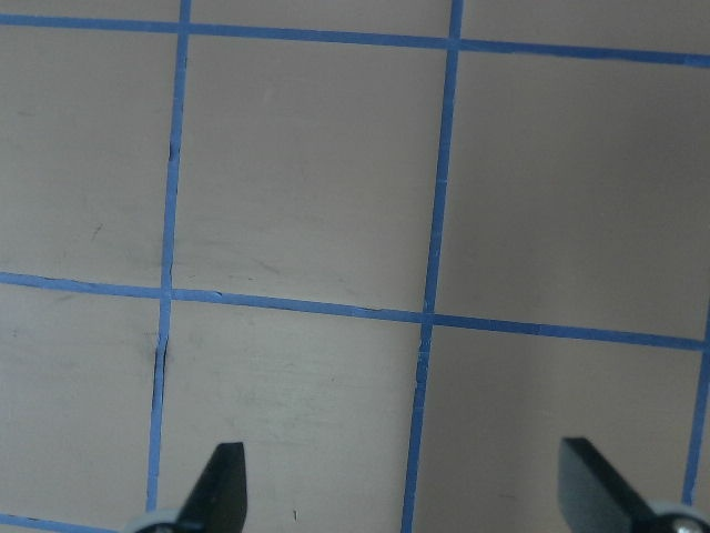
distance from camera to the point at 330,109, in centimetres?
Seen from the camera, the point at 330,109 lies at a depth of 45.1 centimetres.

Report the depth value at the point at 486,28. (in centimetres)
The distance between the lens and the point at 486,28 is 43.7 centimetres.

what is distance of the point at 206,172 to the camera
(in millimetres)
The camera sees the point at 206,172 at a depth of 463 millimetres.

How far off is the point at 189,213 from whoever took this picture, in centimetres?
The depth of the point at 189,213 is 46.6 centimetres.

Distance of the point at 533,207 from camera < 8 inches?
No.

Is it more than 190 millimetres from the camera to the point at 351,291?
Yes.

